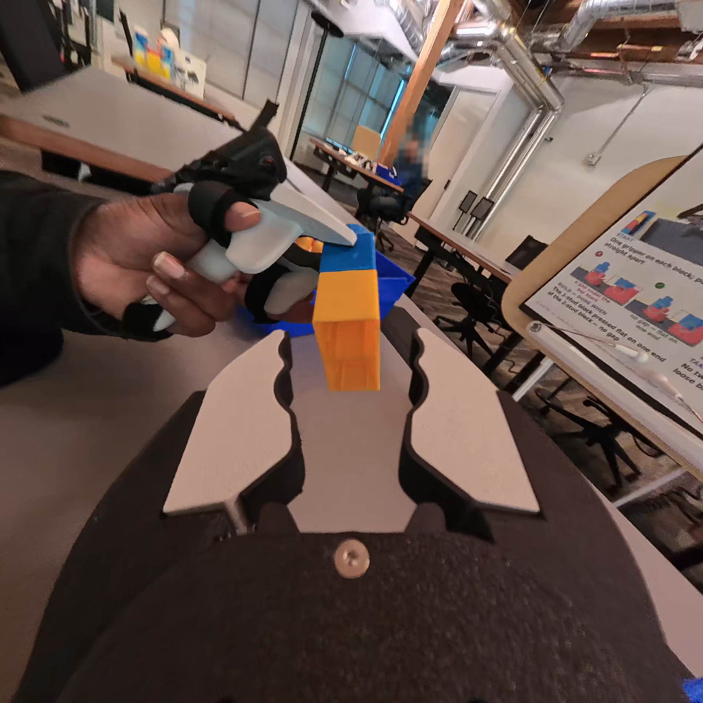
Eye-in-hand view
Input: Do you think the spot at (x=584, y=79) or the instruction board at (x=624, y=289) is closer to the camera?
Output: the instruction board at (x=624, y=289)
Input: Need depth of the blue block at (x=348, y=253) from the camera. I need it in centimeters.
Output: approximately 16.9 cm
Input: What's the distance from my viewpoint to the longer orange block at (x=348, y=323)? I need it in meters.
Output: approximately 0.137 m
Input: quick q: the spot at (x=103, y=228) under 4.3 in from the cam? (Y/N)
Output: N
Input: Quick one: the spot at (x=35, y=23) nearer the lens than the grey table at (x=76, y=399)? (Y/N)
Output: N
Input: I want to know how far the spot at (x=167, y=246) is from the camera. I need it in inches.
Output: approximately 7.4 in
